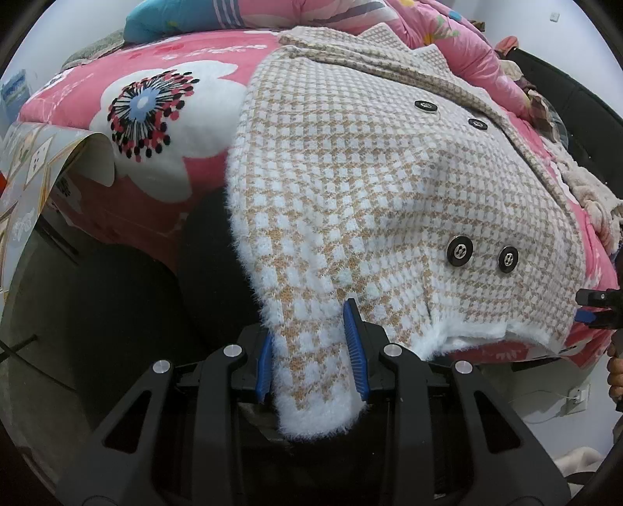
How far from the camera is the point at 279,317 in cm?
10.1

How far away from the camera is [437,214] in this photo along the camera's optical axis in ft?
0.57

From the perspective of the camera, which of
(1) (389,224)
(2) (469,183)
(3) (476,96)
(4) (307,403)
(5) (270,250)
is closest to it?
(4) (307,403)

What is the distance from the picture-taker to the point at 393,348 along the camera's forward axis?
78mm

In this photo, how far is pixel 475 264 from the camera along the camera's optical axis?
0.594 feet

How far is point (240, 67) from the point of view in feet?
0.72

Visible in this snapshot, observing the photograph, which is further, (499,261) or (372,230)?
(499,261)

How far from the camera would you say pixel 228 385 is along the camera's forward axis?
0.199 feet

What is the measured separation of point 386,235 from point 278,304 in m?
0.08

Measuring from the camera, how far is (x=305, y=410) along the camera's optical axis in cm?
8.5

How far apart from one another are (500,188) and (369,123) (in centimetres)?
14.0

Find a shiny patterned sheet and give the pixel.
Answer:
(35, 172)

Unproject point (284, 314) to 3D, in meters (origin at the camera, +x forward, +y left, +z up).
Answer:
(0.103, 0.013, -0.029)

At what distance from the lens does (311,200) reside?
0.473 ft

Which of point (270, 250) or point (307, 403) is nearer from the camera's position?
point (307, 403)

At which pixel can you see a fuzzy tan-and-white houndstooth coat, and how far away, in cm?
(373,187), 15.5 cm

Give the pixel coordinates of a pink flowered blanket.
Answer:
(155,113)

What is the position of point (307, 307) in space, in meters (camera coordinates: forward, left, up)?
(0.110, 0.003, -0.028)

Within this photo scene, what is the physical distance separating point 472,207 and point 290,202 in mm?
153

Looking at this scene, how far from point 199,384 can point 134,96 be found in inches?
11.85
